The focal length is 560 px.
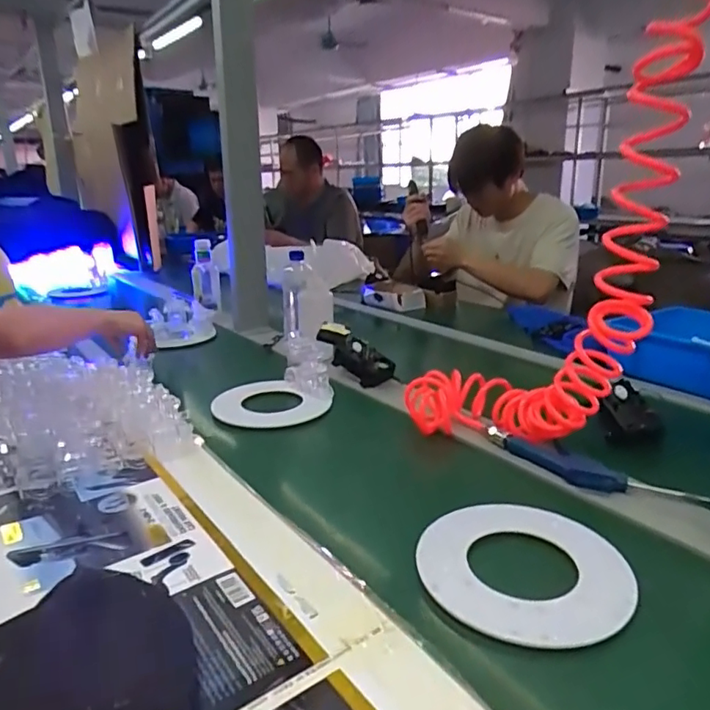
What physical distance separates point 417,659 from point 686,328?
963mm

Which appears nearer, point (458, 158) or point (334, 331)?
point (334, 331)

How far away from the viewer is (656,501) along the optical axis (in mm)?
631

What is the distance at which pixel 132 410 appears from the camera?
0.713 metres

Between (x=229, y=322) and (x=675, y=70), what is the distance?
117.0 centimetres

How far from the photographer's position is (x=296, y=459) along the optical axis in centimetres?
84.8

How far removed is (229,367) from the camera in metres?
1.252

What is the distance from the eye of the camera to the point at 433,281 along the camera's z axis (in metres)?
1.759

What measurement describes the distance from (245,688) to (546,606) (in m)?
0.255

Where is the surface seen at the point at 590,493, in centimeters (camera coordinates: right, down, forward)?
(27.4, 16.1, 64.6)

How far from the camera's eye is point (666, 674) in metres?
0.505

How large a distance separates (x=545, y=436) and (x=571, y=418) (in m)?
0.042

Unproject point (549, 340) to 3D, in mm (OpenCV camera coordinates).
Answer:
(439, -32, 1261)

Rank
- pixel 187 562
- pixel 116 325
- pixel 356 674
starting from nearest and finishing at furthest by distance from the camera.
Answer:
1. pixel 356 674
2. pixel 187 562
3. pixel 116 325

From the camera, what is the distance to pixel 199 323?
138.1cm

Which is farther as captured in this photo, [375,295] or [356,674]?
[375,295]

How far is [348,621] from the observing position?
45.9 centimetres

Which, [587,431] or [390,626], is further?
[587,431]

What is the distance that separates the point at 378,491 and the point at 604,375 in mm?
344

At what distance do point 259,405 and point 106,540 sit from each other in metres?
0.387

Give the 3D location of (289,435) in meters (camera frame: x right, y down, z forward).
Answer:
(-0.101, 0.123, 0.856)

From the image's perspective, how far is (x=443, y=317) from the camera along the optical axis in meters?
1.672

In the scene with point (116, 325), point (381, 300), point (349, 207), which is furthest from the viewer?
point (349, 207)
